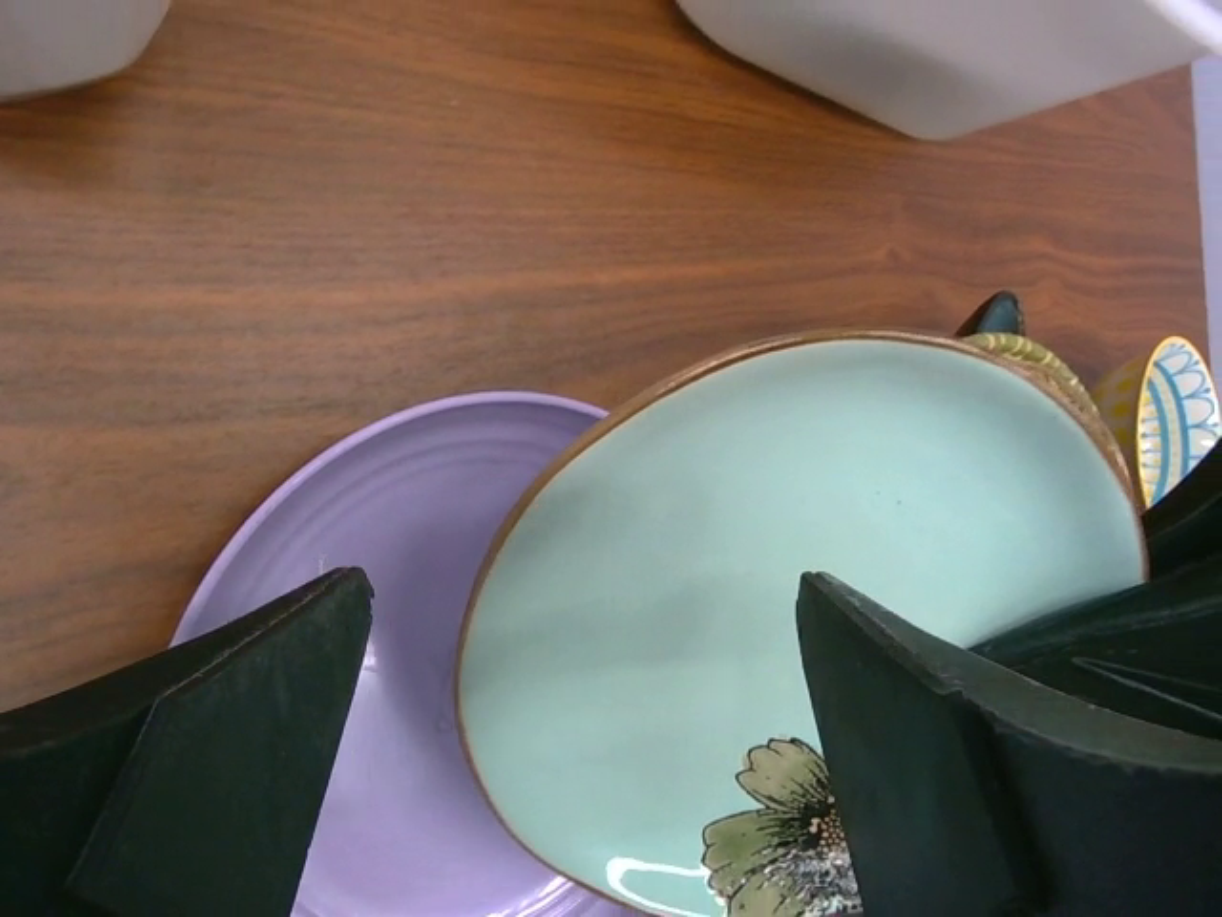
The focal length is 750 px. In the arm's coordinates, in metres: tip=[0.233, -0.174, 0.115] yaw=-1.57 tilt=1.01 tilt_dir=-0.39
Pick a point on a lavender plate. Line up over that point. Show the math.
Lavender plate: at (405, 501)
Going straight down, the gripper lands at: (509, 573)
Gap right in the image ≈ -0.007 m
Gap up in the image ≈ 0.017 m
Image right, in the arm's axes = (cos(yaw), sin(yaw)) = (cos(-1.57), sin(-1.57)) = (0.001, -1.000)
Image up, in the arm's axes = (-sin(yaw), cos(yaw)) = (1.000, 0.001)
Move = gap right × image right + gap up × image up = -0.007 × (0.001, -1.000) + 0.017 × (1.000, 0.001) = (0.017, 0.007) m
Target = tip + move = (0.233, -0.174) + (0.017, 0.007) = (0.250, -0.167) m
Length of the move = √(0.017² + 0.007²) = 0.018 m
Lined up to begin with (within 0.02 m)? 0.018 < 0.02, so yes
